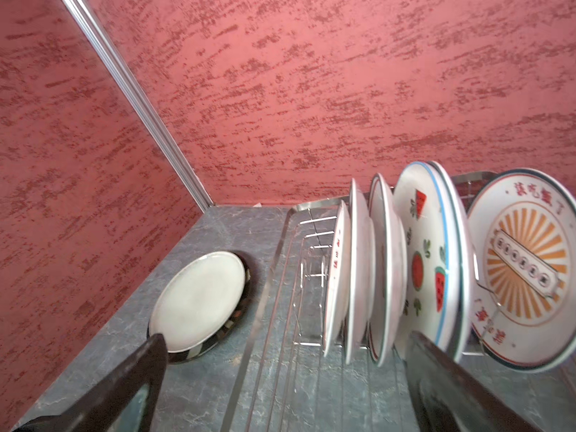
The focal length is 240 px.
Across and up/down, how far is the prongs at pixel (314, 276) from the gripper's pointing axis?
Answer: Right: 63 mm, then down: 217 mm
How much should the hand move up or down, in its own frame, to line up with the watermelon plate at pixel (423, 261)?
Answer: Down: 74 mm
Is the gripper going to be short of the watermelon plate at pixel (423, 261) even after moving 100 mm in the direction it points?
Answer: Yes
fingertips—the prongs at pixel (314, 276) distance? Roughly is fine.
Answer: 365 mm
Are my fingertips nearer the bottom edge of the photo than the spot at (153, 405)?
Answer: No
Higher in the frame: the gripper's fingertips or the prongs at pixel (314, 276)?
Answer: The prongs at pixel (314, 276)
